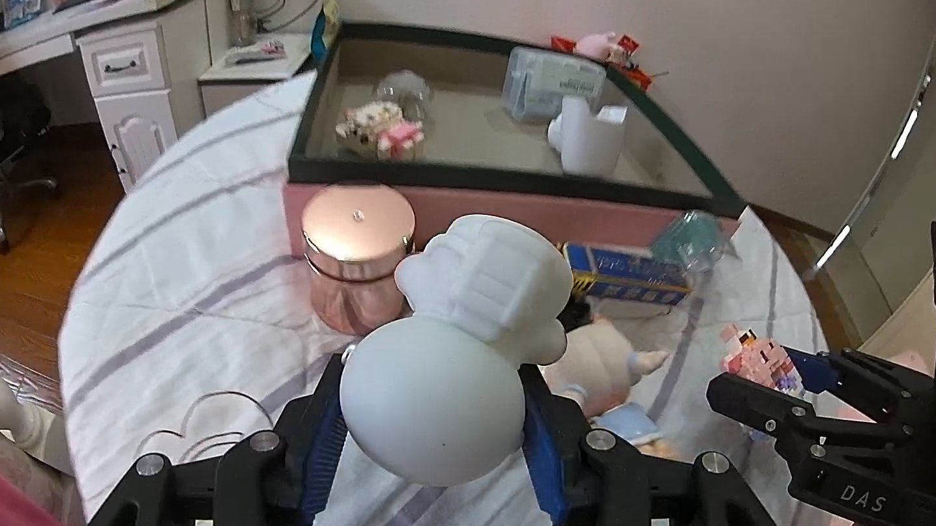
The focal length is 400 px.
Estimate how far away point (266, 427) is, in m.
0.136
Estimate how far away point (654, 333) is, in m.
0.198
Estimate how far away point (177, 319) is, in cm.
15.9
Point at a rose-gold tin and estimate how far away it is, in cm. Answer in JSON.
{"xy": [359, 230], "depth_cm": 15.1}
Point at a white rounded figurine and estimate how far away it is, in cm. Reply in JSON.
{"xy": [431, 394], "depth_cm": 8.3}
